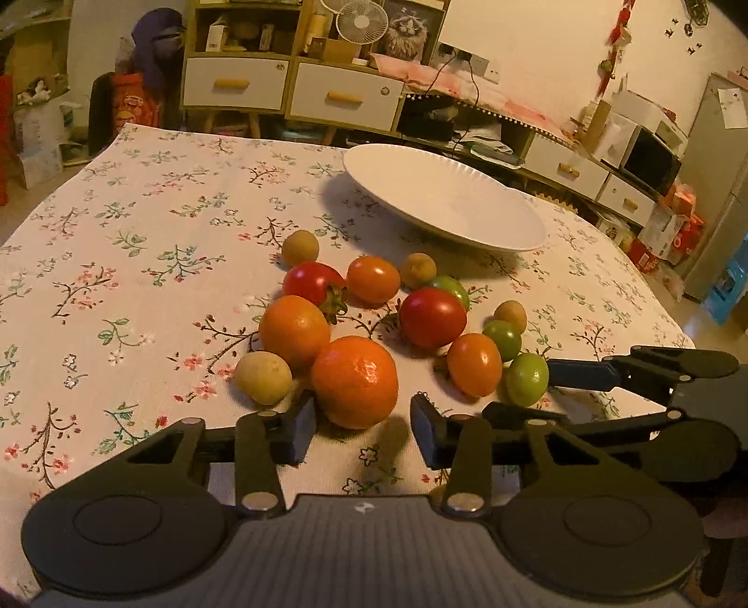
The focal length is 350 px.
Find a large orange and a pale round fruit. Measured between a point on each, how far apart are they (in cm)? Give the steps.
Large orange: pixel (354, 374), depth ≈ 14.0 cm
Pale round fruit: pixel (261, 374), depth ≈ 15.1 cm
Difference in the image plane ≈ 4.2 cm
Depth difference = 15.1 − 14.0 = 1.1 cm
Distance = √(difference in the image plane² + depth difference²) = √(4.2² + 1.1²) = 4.3 cm
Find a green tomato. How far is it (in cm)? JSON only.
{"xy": [502, 332], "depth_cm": 20.4}
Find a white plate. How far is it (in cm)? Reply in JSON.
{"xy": [456, 201], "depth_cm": 36.4}
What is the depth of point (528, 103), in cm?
123.0
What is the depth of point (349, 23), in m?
0.899
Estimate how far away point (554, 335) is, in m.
0.249
